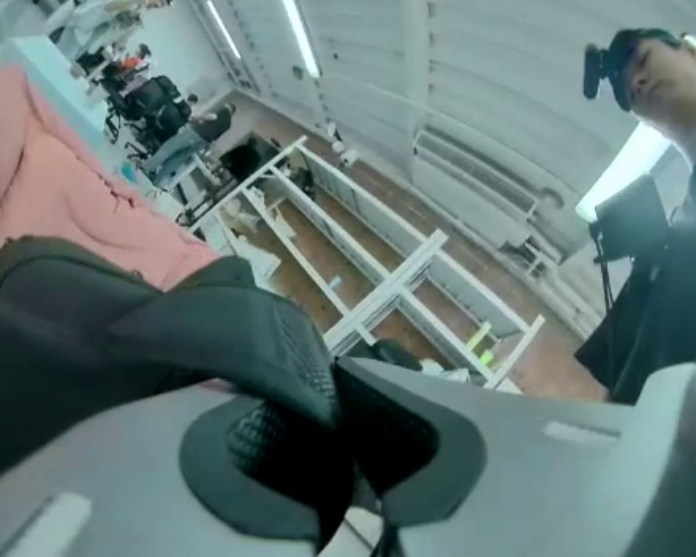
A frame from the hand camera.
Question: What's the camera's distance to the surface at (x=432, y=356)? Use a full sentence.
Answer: The distance from the camera to the surface at (x=432, y=356) is 2.23 m.

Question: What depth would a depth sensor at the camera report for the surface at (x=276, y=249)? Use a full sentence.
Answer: The estimated depth of the surface at (x=276, y=249) from the camera is 2.92 m.

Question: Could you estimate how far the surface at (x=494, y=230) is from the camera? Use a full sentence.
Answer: From the viewpoint of this photo, the surface at (x=494, y=230) is 2.21 m away.

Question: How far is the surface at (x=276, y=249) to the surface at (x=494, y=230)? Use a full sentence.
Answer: Measured point to point, the surface at (x=276, y=249) and the surface at (x=494, y=230) are 2.49 m apart.

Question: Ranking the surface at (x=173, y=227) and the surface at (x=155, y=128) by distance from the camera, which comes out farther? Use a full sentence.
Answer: Between the surface at (x=155, y=128) and the surface at (x=173, y=227), the one that lies farther from the camera is the surface at (x=155, y=128).

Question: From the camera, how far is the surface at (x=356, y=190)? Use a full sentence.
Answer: The estimated depth of the surface at (x=356, y=190) from the camera is 2.31 m.

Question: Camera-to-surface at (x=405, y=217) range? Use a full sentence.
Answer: Relative to the camera, the surface at (x=405, y=217) sits at a depth of 2.82 m.

